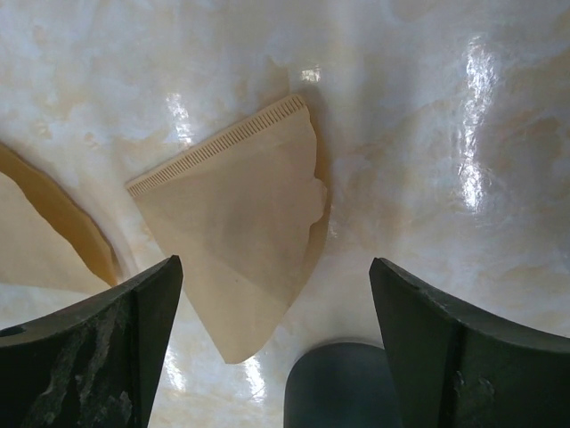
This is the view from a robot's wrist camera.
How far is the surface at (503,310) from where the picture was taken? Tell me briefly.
Estimated at 178mm.
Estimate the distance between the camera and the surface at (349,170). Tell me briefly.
The surface at (349,170) sits about 164mm away.
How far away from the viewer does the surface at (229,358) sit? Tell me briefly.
Around 195mm.
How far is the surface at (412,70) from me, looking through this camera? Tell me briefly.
140mm from the camera.
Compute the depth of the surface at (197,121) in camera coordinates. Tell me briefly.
The surface at (197,121) sits about 170mm away.
